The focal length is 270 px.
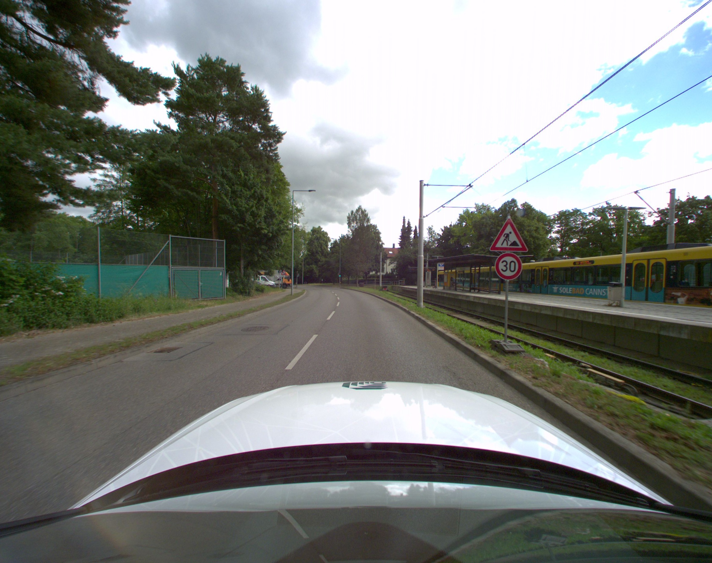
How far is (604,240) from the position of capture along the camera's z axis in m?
53.2

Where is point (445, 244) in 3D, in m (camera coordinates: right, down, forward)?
(20.10, -8.11, 59.72)

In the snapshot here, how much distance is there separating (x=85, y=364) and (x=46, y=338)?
11.1 feet

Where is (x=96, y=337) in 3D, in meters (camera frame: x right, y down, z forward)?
(-6.49, 1.37, 6.84)

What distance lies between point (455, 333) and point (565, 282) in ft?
56.0

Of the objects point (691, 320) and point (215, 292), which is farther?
point (215, 292)

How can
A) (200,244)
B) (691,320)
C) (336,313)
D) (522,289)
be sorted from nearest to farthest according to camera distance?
(691,320)
(336,313)
(522,289)
(200,244)

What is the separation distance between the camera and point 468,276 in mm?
24070

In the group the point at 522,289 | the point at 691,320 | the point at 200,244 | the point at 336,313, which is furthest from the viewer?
the point at 200,244

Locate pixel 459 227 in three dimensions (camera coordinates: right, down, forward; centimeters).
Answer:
(2073, -1061, 5291)

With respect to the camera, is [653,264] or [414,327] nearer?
[414,327]

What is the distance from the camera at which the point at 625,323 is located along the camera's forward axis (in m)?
7.46

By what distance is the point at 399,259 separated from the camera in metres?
60.6

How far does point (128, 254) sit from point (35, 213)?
48423mm

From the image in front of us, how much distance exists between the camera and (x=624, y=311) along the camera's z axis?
852 cm

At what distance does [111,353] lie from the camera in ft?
17.8

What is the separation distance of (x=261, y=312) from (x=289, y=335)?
6.03m

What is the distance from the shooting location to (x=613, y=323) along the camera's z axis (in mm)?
7804

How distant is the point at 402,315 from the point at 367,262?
127 feet

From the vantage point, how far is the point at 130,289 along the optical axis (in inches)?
578

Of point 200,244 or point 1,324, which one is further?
point 200,244

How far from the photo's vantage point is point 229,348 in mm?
6340

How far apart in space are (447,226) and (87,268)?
63313 mm
